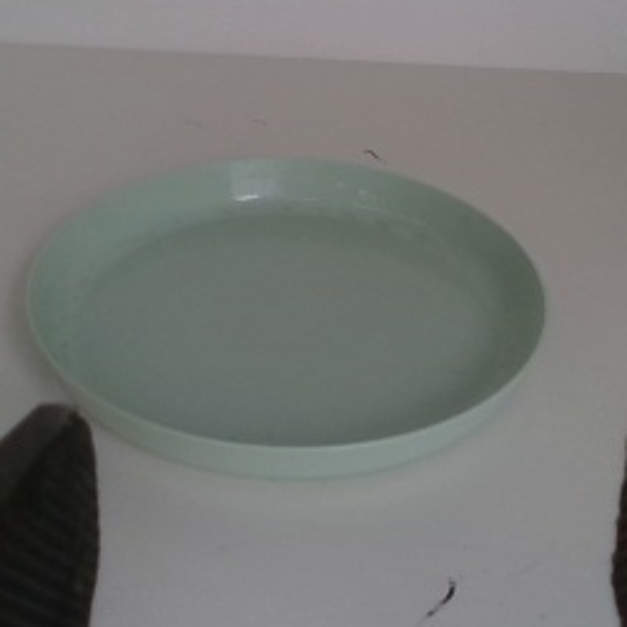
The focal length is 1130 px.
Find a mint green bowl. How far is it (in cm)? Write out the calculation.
Position in the image: (287, 307)
Opposite edges: (31, 319), (542, 319)
Size in the image = 542 - 31 = 511 px
True size ≈ 18.0 cm
Depth = focal length · true size / size in the image = 1130 · 18.0 / 511 = 39.8 cm
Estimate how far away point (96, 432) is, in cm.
36.0
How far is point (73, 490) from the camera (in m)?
0.10
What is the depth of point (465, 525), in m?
0.34
